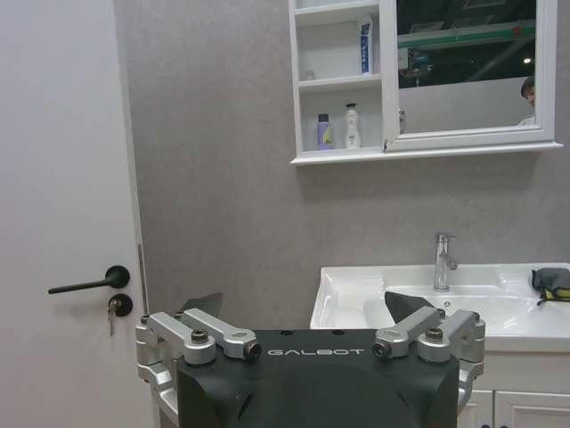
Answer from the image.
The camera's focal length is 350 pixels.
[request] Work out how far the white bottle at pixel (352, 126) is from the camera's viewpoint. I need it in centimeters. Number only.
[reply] 65.7
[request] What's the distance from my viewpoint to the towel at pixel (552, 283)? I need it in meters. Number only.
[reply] 0.583
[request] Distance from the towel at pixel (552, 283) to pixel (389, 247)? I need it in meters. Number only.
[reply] 0.278
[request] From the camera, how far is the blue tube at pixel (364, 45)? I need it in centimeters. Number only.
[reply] 65.7
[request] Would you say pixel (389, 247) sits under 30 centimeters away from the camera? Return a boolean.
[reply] False
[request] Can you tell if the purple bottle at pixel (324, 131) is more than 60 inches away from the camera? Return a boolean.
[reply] False
